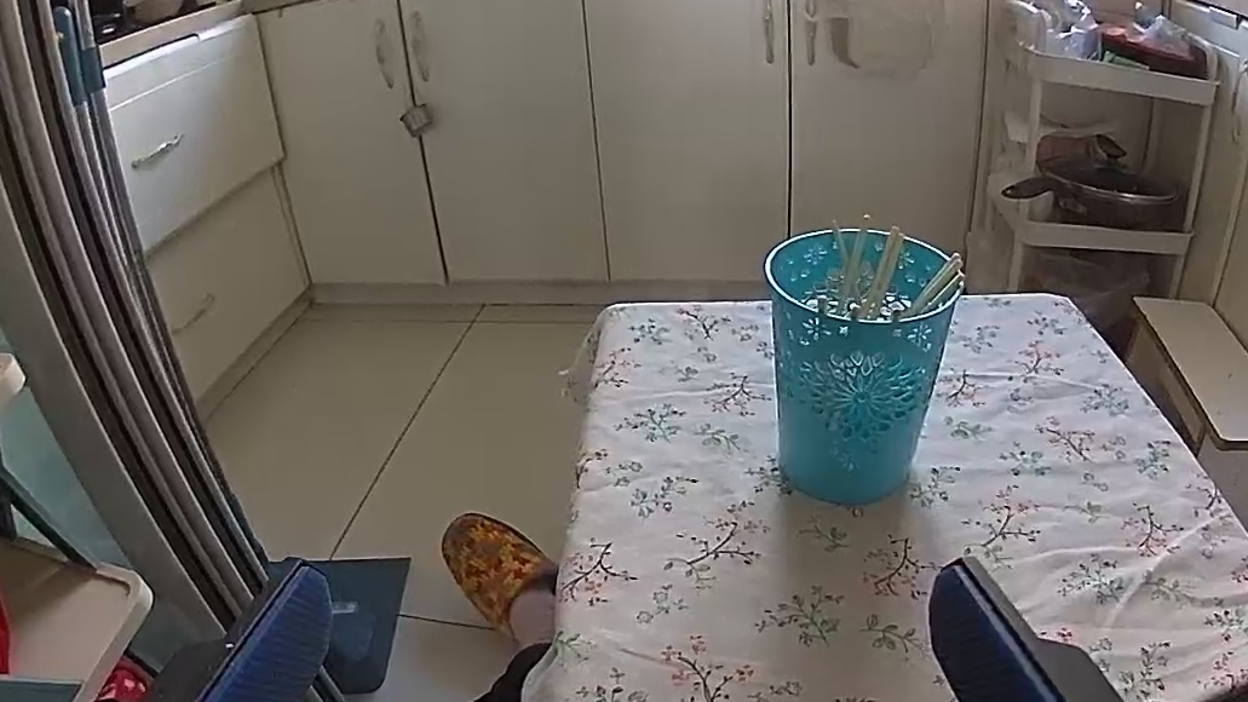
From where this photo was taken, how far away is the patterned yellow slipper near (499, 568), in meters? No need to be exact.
0.88m
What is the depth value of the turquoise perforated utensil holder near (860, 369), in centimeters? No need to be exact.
43cm
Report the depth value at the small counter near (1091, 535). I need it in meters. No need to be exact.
0.44m
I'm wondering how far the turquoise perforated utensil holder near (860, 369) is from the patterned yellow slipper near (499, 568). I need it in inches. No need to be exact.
23in
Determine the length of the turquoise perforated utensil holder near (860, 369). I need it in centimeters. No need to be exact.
19cm
